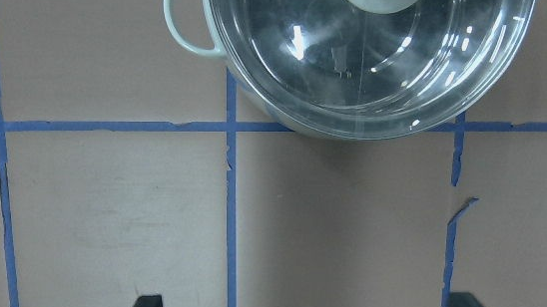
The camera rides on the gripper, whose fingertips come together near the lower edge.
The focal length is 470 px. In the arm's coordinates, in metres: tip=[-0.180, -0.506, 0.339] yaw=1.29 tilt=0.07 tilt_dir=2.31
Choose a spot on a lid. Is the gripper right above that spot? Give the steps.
Lid: at (342, 70)
Spot straight below the gripper: (275, 183)
Gap right in the picture ≈ 0.062 m
Gap up in the picture ≈ 0.112 m
Picture right, in the arm's axes = (cos(yaw), sin(yaw)) = (cos(1.29), sin(1.29)) = (0.277, 0.961)
Picture up, in the arm's axes = (-sin(yaw), cos(yaw)) = (-0.961, 0.277)
Move = gap right × picture right + gap up × picture up = 0.062 × (0.277, 0.961) + 0.112 × (-0.961, 0.277) = (-0.090, 0.091) m
Target = tip + move = (-0.180, -0.506) + (-0.090, 0.091) = (-0.270, -0.415) m
Distance to move = √((-0.090)² + 0.091²) = 0.128 m
Lined up (within 0.02 m)? 0.128 ≥ 0.02, so no
